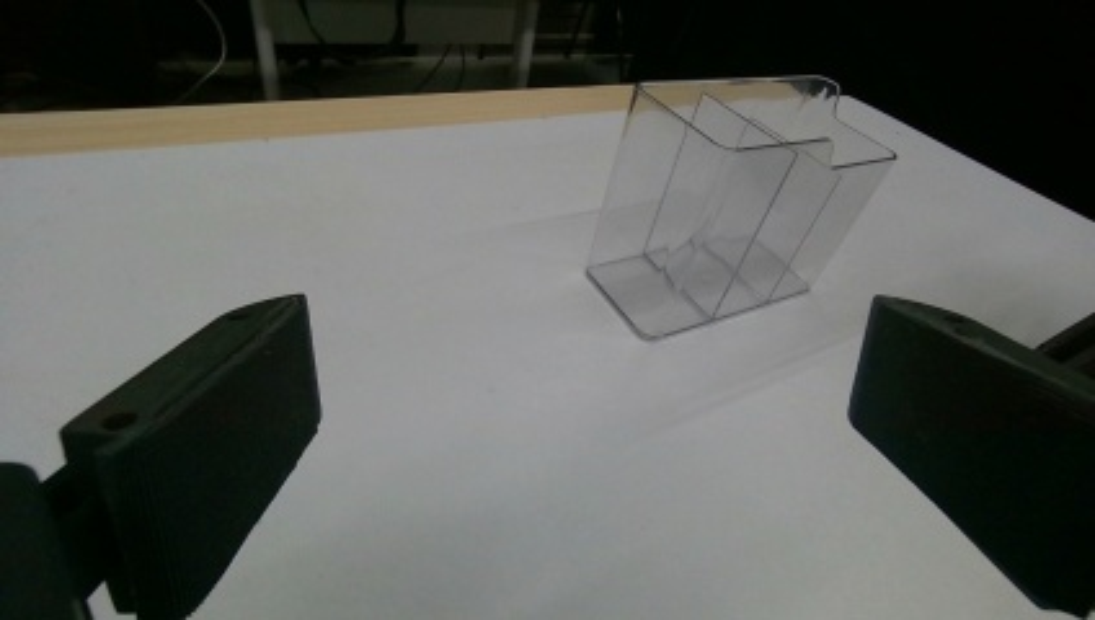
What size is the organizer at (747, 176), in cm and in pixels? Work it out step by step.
Actual size ≈ 13.2 cm
Edge pixels: (600, 212), (866, 201)
Apparent size = √((866 - 600)² + (212 - 201)²) = 266 px
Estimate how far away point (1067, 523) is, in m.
0.06
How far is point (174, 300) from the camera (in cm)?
23.9
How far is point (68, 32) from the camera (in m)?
1.23
